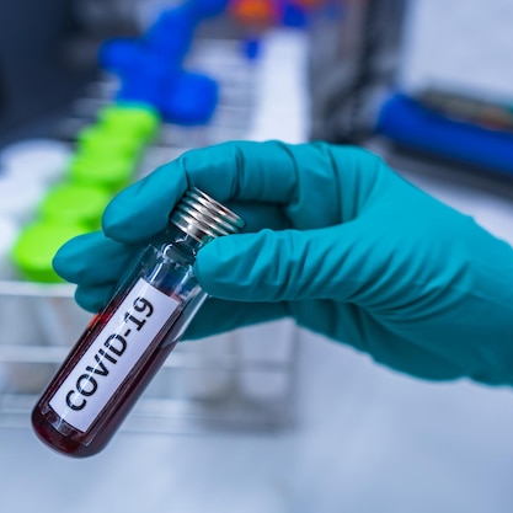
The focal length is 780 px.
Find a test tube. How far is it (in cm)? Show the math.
Location: (131, 334)
Edge pixels: (57, 449), (217, 203)
Size in pixels = √((217 − 57)² + (449 − 203)²) = 293 px
Actual size ≈ 10.1 cm
Depth = focal length × actual size / size in pixels = 780 × 10.1 / 293 = 26.9 cm
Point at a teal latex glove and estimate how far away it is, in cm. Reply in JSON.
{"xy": [380, 274], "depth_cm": 28.9}
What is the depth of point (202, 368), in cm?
35.6
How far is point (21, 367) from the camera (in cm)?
35.0
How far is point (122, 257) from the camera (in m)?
0.299
